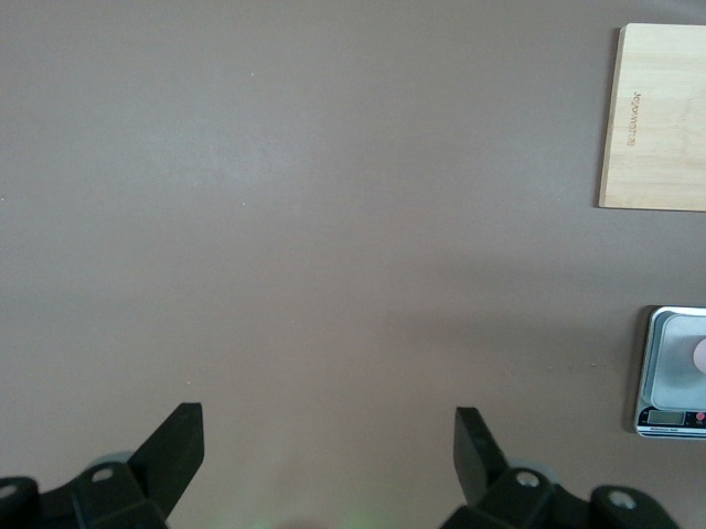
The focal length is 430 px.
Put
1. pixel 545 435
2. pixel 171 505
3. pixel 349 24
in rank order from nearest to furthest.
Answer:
1. pixel 171 505
2. pixel 349 24
3. pixel 545 435

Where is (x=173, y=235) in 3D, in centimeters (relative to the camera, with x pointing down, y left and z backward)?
(-4.9, 26.3, -61.3)

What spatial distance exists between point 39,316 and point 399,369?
544 millimetres

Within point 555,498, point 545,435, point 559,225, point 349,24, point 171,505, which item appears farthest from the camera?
point 545,435

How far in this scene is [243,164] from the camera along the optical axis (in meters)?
0.598

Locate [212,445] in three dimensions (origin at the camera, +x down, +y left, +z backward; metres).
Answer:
(0.275, 0.225, -0.663)

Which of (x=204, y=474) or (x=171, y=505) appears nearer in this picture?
(x=171, y=505)

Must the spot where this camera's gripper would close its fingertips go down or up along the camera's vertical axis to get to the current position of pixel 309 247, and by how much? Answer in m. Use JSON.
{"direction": "up", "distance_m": 0.094}

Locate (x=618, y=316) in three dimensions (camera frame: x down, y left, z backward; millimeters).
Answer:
(71, -391, -633)

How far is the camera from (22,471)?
26.28 inches

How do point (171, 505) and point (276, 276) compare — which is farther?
point (276, 276)

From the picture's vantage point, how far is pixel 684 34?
0.565 m

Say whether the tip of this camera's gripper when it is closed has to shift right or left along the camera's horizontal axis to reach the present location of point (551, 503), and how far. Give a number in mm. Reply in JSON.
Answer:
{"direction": "right", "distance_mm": 55}

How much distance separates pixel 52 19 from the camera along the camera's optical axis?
56.8 centimetres

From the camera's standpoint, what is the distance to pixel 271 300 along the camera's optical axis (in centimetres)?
62.9

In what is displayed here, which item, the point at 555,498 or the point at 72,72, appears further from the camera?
the point at 72,72

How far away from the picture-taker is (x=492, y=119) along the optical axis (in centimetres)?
59.0

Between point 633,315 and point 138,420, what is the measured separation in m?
0.769

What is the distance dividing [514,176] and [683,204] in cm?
24.3

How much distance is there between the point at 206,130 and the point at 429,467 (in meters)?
0.605

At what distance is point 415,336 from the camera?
0.637 meters

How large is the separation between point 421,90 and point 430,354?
37.7 cm

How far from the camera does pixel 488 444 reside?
0.122m

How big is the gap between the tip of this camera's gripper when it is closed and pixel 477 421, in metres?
0.058

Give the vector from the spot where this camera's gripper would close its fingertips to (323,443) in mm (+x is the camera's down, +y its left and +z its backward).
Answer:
(209, 41, -498)

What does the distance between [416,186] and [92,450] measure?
642 millimetres

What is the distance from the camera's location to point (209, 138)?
59.2 cm
